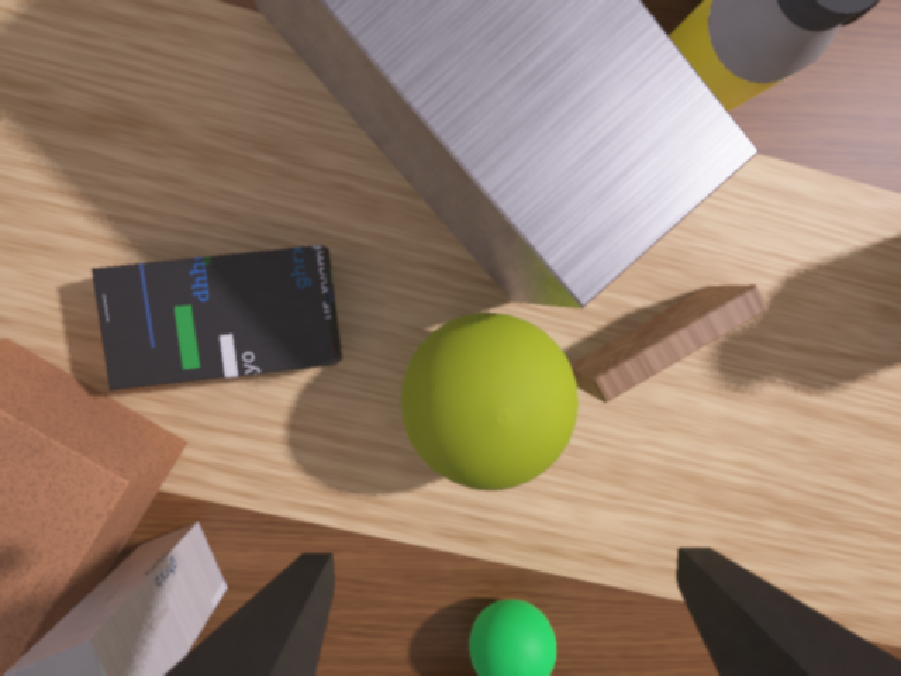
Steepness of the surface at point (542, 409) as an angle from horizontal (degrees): 24
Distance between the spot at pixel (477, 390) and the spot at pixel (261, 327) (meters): 0.100
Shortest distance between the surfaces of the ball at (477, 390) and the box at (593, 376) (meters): 0.007
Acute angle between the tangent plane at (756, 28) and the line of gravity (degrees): 22
